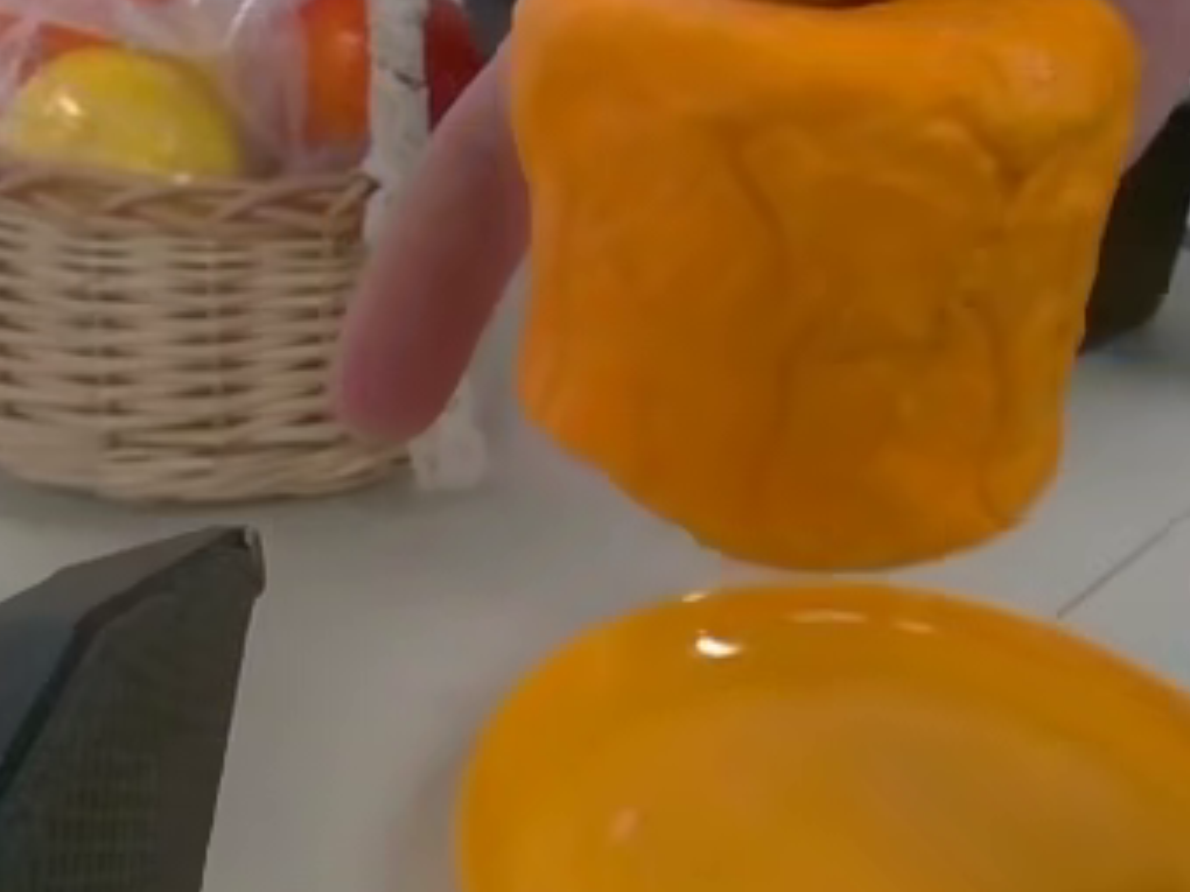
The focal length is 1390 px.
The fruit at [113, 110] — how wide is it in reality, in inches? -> Approximately 1.3 inches
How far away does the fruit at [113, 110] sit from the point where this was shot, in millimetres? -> Approximately 395 millimetres
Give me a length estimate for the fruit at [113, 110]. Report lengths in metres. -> Approximately 0.058 metres
